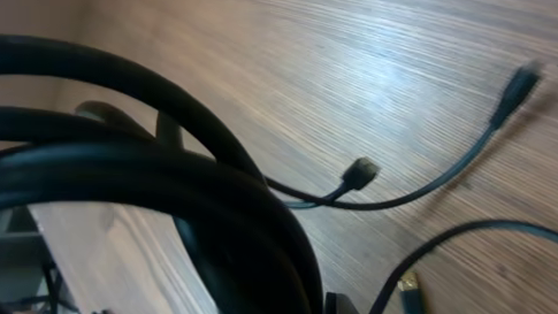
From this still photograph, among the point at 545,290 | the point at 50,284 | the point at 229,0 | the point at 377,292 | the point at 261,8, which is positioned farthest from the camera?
the point at 50,284

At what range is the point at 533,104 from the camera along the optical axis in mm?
226

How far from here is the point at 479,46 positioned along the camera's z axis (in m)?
0.252

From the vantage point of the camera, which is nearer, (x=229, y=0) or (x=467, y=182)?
(x=467, y=182)

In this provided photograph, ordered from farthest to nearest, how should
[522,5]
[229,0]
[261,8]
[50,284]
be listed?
[50,284] > [229,0] > [261,8] > [522,5]

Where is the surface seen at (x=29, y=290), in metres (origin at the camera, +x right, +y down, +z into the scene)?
(-1.582, 0.851, 2.422)

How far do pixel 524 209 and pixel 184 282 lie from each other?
0.349m

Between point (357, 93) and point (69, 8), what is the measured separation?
61.6cm

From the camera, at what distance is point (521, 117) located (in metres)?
0.229

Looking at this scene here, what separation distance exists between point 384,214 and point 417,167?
0.044m

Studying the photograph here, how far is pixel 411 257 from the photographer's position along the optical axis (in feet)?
0.862

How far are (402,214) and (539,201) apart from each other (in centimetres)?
8.9

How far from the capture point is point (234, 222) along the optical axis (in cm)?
6.8

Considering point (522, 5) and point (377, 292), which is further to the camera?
point (377, 292)

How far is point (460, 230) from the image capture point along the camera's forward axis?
243 millimetres

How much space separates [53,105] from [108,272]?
1.259 feet

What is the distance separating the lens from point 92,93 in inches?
25.50

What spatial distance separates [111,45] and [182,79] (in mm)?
219

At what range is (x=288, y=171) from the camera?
34.8cm

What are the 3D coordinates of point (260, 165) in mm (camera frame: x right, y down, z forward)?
(-17, 8, 371)

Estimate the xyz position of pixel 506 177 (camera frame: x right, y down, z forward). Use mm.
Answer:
(147, 13, 230)

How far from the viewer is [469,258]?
0.237 meters

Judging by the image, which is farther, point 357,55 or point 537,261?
point 357,55
